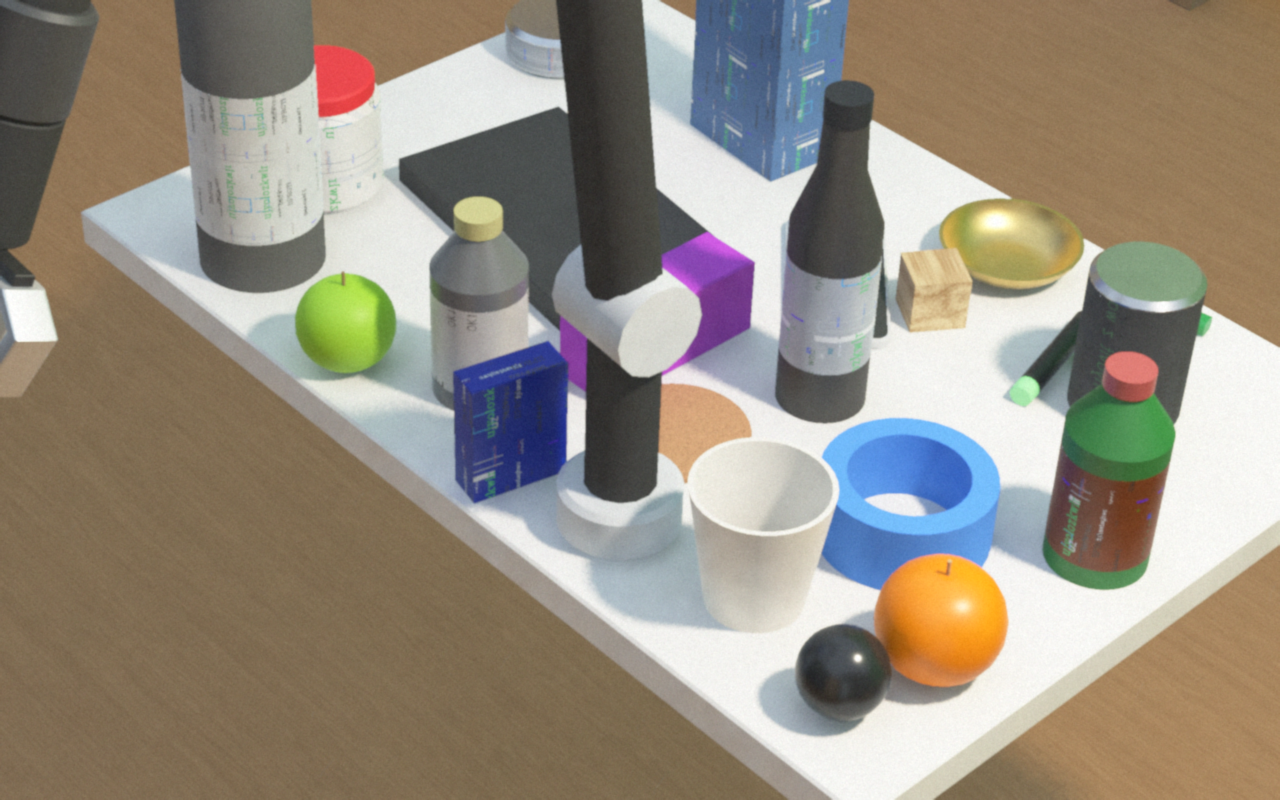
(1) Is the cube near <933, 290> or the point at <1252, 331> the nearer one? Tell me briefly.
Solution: Closer: the cube near <933, 290>
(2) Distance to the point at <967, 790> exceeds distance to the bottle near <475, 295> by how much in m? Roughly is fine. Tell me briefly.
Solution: by 0.7m
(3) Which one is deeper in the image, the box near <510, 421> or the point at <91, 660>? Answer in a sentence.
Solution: I think the point at <91, 660>.
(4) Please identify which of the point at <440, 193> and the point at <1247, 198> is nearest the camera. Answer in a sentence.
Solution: It looks like the point at <440, 193> is nearer.
